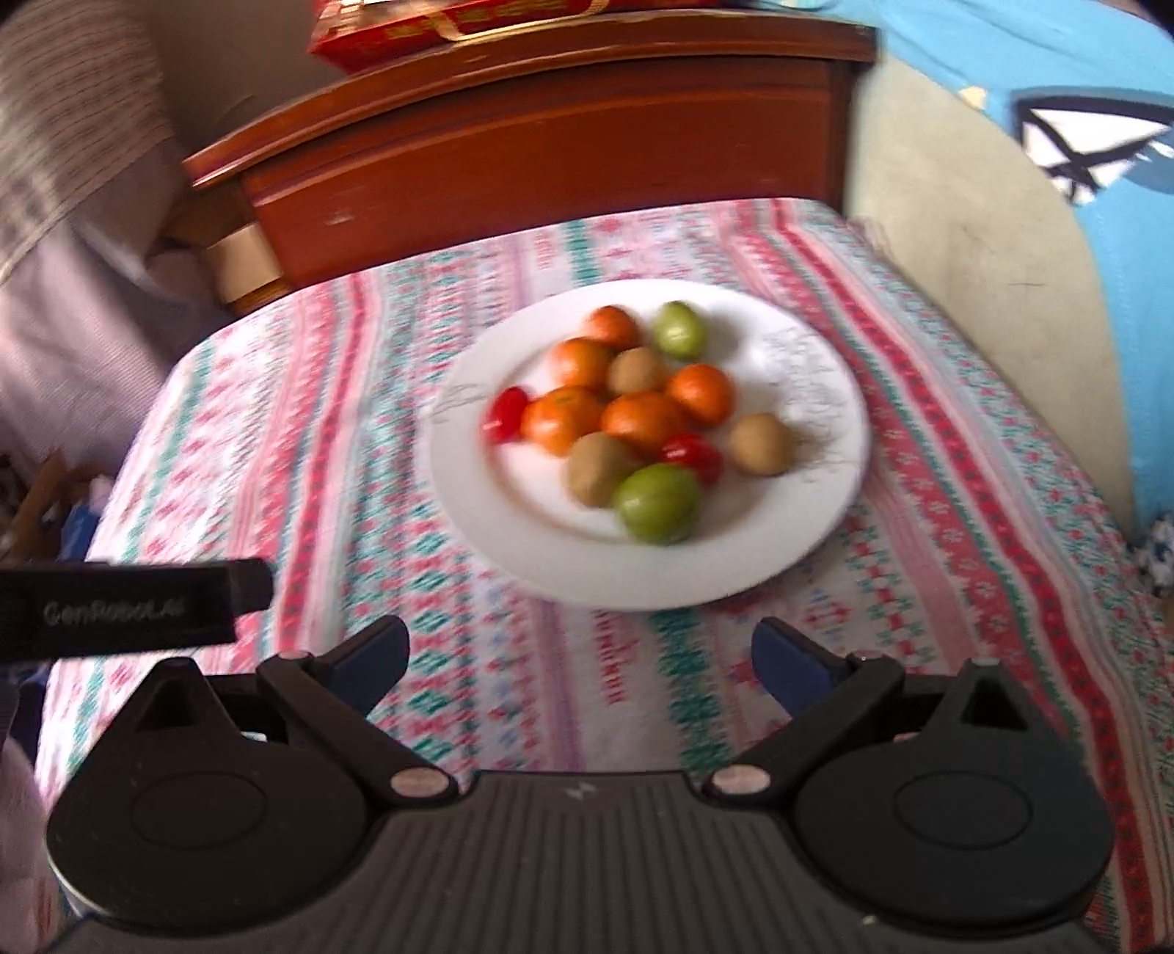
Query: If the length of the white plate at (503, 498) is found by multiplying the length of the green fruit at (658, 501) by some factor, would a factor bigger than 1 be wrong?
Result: no
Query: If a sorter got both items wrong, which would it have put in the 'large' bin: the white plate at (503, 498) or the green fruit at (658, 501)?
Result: the green fruit
